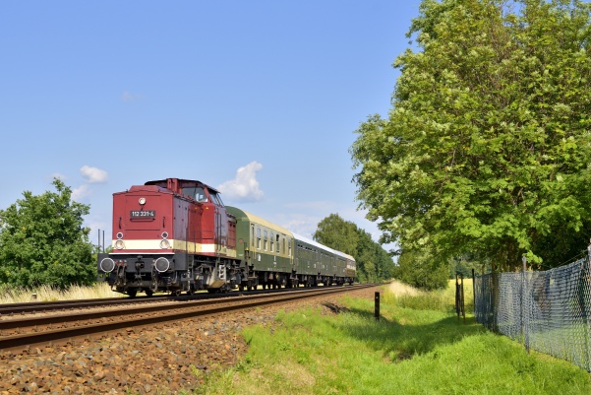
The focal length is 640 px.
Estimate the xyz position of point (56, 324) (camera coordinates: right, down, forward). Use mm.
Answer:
(-4959, 2633, 13258)

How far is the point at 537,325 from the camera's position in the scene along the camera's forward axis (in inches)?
560

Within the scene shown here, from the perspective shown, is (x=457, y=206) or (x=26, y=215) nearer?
(x=457, y=206)

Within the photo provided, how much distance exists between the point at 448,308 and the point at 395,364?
71.9 ft

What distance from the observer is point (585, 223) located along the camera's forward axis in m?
19.8

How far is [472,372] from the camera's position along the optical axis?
1211cm

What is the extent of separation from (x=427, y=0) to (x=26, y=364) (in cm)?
3037

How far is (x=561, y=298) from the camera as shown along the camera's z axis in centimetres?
1299

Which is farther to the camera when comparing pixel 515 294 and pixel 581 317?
pixel 515 294

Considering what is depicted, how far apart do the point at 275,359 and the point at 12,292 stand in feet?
65.4

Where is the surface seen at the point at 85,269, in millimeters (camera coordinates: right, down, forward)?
(-10935, 3731, 33204)

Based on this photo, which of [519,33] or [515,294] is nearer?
[515,294]

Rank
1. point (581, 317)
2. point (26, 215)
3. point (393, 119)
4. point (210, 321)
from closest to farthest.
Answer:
point (581, 317)
point (210, 321)
point (393, 119)
point (26, 215)

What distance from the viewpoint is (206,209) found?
26.9m

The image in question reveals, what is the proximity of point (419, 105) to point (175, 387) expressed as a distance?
13.0 meters

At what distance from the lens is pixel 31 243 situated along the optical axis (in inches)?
1275

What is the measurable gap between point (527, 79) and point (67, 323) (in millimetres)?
13263

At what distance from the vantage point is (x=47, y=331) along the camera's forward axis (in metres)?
10.7

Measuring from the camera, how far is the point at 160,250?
22.9m

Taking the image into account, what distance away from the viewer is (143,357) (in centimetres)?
1000

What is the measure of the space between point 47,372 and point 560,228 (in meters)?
16.0

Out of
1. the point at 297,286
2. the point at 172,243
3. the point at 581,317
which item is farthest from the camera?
the point at 297,286

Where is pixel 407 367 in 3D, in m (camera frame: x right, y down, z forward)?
(2.40, 3.65, 13.96)
